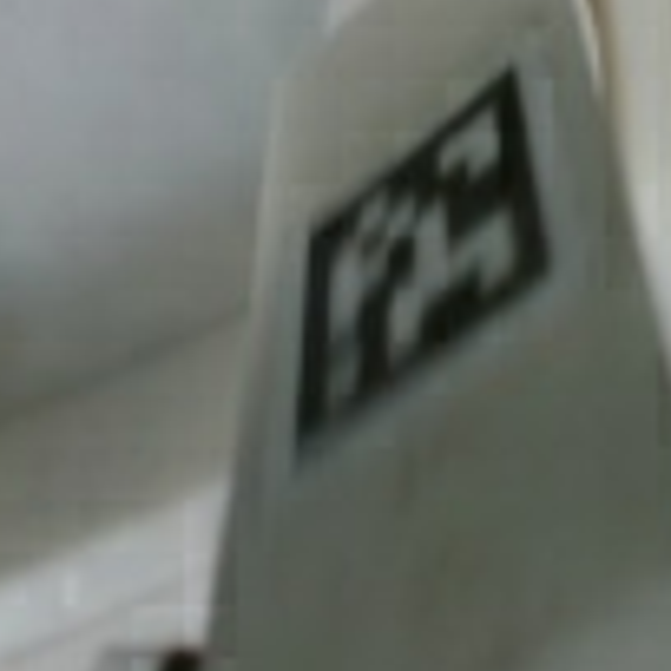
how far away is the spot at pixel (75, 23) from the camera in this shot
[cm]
14.2

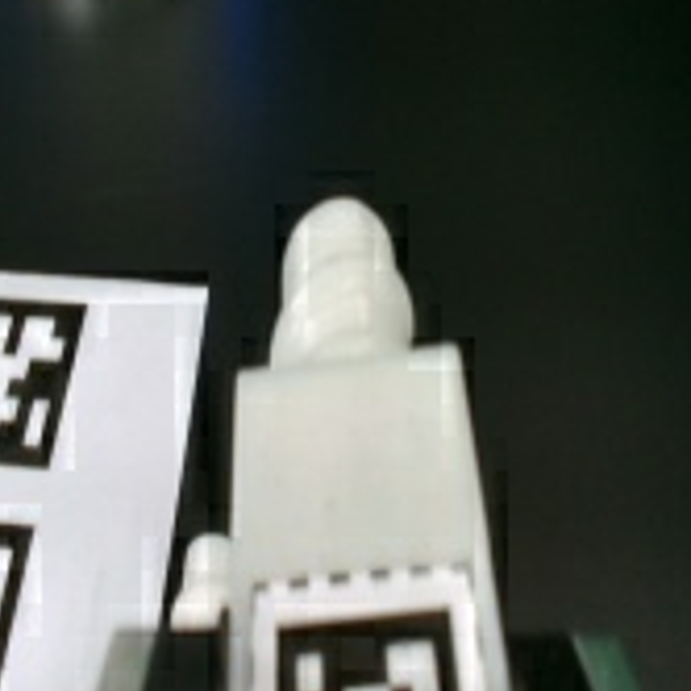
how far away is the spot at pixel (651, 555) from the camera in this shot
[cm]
23.6

